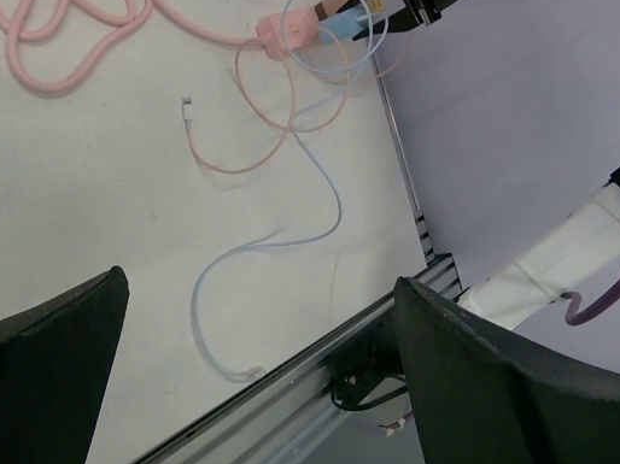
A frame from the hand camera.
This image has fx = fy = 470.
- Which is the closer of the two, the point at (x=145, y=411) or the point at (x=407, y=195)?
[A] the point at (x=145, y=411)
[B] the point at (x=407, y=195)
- A
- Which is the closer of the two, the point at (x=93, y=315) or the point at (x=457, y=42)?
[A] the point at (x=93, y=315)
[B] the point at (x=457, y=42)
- A
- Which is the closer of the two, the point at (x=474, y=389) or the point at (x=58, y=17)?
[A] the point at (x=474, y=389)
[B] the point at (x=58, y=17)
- A
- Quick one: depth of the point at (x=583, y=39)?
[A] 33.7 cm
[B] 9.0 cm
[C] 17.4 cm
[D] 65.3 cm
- D
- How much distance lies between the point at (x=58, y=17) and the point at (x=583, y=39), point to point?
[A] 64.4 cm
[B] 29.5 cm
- A
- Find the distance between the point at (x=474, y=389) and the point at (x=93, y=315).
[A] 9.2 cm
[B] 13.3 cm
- A
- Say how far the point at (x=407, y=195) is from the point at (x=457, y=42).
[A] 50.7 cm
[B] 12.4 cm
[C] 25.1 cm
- C
